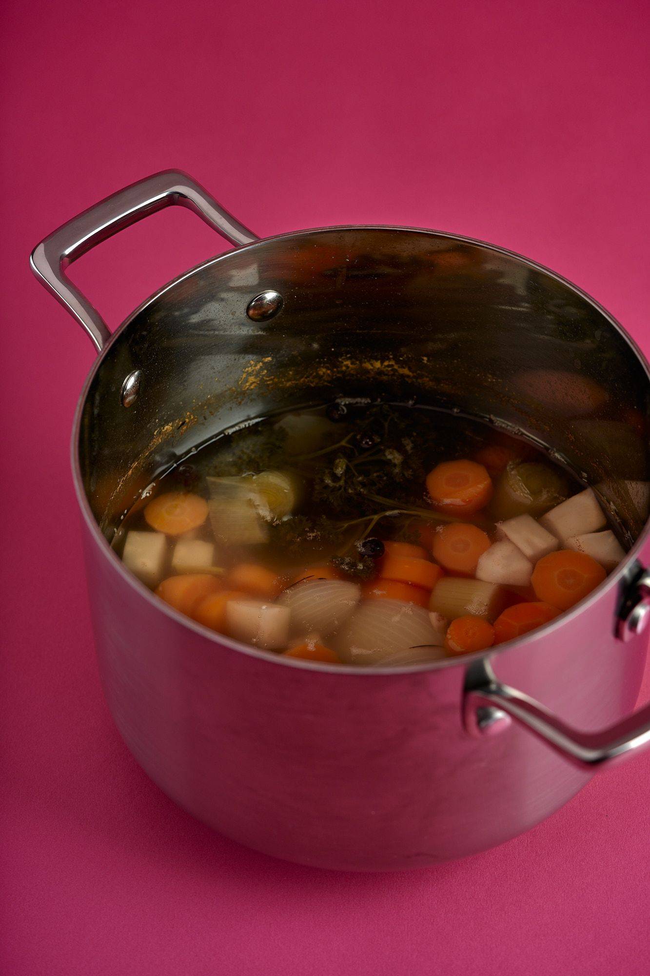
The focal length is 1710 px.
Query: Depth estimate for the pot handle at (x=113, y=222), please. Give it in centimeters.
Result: about 68.4 cm
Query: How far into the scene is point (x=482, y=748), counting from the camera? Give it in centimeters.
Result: about 55.2 cm
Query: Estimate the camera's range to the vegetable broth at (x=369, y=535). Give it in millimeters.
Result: about 708 mm
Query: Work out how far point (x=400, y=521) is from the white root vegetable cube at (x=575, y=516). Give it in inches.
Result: about 2.9 in
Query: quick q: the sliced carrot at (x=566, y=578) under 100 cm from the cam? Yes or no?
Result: yes
